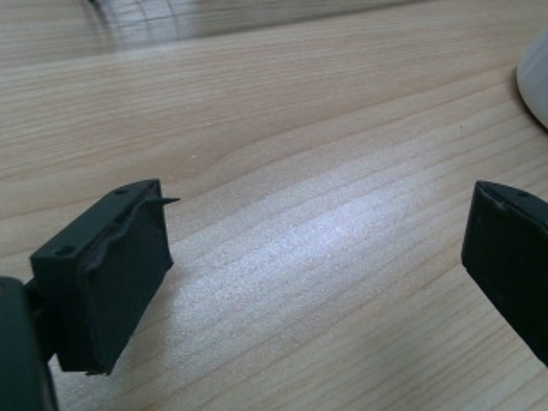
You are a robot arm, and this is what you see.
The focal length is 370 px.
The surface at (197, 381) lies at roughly 10.1 cm from the camera.
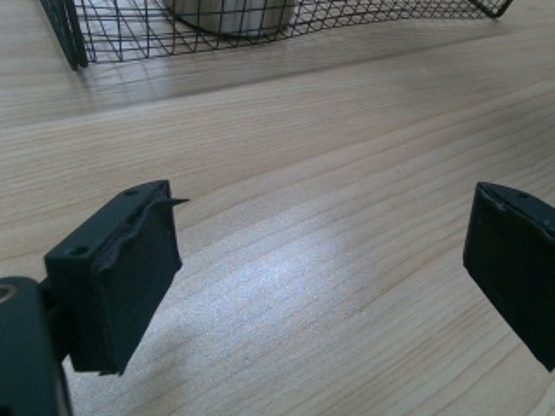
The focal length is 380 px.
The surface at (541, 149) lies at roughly 24.2 cm from the camera.
